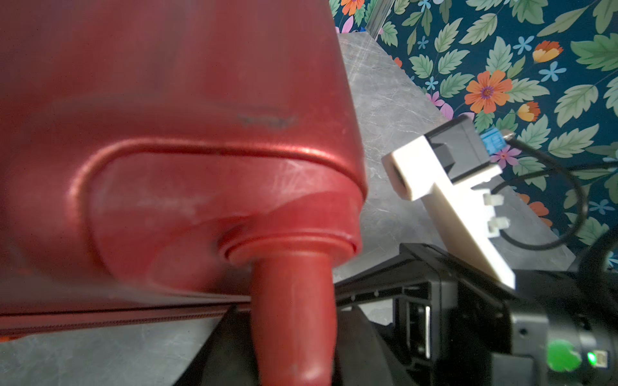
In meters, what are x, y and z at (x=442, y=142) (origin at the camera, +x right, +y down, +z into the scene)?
(0.084, -0.028, 0.124)

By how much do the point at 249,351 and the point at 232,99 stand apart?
0.07 metres

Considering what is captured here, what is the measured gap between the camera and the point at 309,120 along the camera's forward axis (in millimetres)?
62

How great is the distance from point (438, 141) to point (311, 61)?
9.3cm

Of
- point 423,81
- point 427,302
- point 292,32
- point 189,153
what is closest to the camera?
point 189,153

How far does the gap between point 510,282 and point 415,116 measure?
49.7cm

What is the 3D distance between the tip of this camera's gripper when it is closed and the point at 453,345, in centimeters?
8.6

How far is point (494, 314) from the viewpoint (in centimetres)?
9.5

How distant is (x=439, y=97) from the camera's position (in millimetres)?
582

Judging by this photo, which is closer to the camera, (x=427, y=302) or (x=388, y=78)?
(x=427, y=302)

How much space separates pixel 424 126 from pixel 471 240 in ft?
1.55

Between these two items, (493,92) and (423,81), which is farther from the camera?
(423,81)

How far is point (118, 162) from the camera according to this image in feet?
0.16

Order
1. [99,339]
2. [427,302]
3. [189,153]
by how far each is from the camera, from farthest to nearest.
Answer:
[99,339]
[427,302]
[189,153]

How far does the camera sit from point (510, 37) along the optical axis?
1.442 feet

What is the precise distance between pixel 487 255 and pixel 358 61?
59.6 cm

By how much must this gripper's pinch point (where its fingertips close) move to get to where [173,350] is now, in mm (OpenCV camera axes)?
(-131, 103, 134)

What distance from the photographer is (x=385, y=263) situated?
0.15 m

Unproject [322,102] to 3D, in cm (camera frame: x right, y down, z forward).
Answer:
(0.8, -2.7, 6.8)

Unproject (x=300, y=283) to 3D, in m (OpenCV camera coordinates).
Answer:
(0.001, 0.023, 0.061)

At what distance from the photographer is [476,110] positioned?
0.53 m

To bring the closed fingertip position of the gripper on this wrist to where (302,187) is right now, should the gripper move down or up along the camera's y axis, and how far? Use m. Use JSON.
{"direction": "up", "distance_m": 0.053}

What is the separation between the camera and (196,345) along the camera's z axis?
23.3cm

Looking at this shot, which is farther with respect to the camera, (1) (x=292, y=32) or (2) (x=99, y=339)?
(2) (x=99, y=339)

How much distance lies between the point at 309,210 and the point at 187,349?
10.18 inches

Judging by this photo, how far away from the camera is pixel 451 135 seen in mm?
123

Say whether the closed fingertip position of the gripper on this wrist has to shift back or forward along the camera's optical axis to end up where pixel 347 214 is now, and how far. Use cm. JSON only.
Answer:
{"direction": "back", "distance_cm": 2.9}
